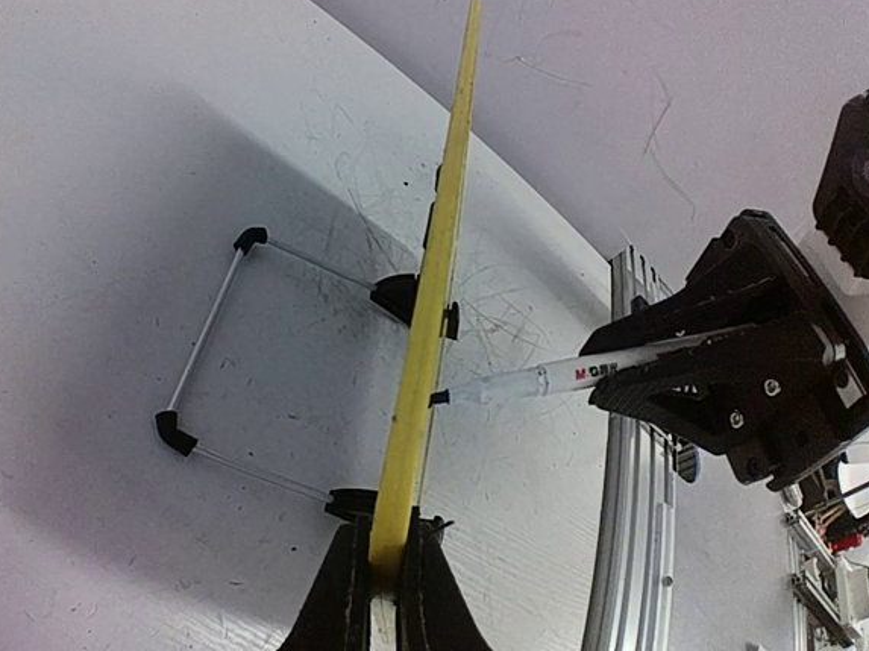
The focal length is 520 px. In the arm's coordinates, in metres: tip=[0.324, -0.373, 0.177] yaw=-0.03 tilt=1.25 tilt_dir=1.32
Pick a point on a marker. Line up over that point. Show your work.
Marker: at (570, 374)
Spot straight below the gripper: (189, 592)
Gap right in the image ≈ 0.057 m
Gap up in the image ≈ 0.053 m
Image right, in the arm's axes = (cos(yaw), sin(yaw)) = (cos(-0.03), sin(-0.03)) = (1.000, -0.030)
Image up, in the arm's axes = (-sin(yaw), cos(yaw)) = (0.030, 1.000)
Move = gap right × image right + gap up × image up = 0.057 × (1.000, -0.030) + 0.053 × (0.030, 1.000) = (0.059, 0.051) m
Goal = tip + move = (0.324, -0.373) + (0.059, 0.051) = (0.383, -0.322) m
Length of the move = √(0.059² + 0.051²) = 0.078 m
Lined up before the move (within 0.02 m)? 0.078 ≥ 0.02, so no
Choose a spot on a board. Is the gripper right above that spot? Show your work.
Board: at (442, 272)
Spot straight below the gripper: (189, 592)
Gap right in the image ≈ -0.004 m
Gap up in the image ≈ 0.052 m
Image right, in the arm's axes = (cos(yaw), sin(yaw)) = (cos(-0.03), sin(-0.03)) = (1.000, -0.030)
Image up, in the arm's axes = (-sin(yaw), cos(yaw)) = (0.030, 1.000)
Move = gap right × image right + gap up × image up = -0.004 × (1.000, -0.030) + 0.052 × (0.030, 1.000) = (-0.002, 0.052) m
Goal = tip + move = (0.324, -0.373) + (-0.002, 0.052) = (0.322, -0.321) m
Length of the move = √((-0.002)² + 0.052²) = 0.052 m
Lined up (within 0.02 m)? 0.052 ≥ 0.02, so no
